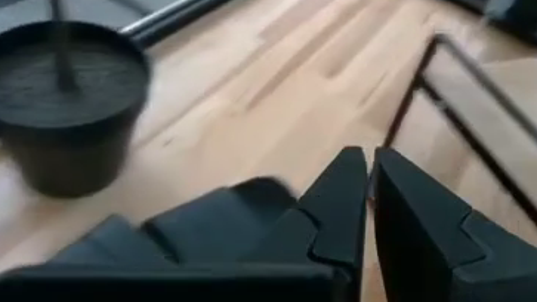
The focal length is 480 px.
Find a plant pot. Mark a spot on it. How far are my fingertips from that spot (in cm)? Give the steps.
Where the fingertips would meet: pixel (377, 171), depth ~ 11.0 cm
Plant pot: pixel (61, 129), depth ~ 30.7 cm
Ahead = object depth - fingertip depth = 30.7 - 11.0 = 19.7 cm
Right of the fingertips ~ -18.5 cm
Down from the fingertips ~ 0.8 cm
Straight-line distance = sqrt(ahead**2 + right**2 + down**2) = sqrt(19.7**2 + (-18.5)**2 + 0.8**2) = 27.0 cm
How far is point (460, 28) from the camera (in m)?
0.777
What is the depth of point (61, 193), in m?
0.373
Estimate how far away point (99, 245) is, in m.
0.263
